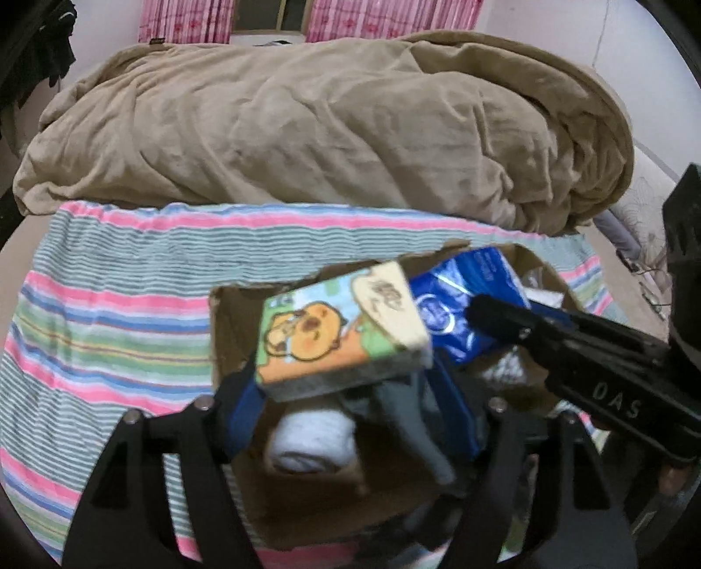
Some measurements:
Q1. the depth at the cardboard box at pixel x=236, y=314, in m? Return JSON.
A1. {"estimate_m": 0.136}

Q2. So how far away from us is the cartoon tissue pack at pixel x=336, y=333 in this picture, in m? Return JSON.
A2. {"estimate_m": 0.094}

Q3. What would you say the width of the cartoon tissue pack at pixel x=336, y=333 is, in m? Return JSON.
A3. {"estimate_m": 0.063}

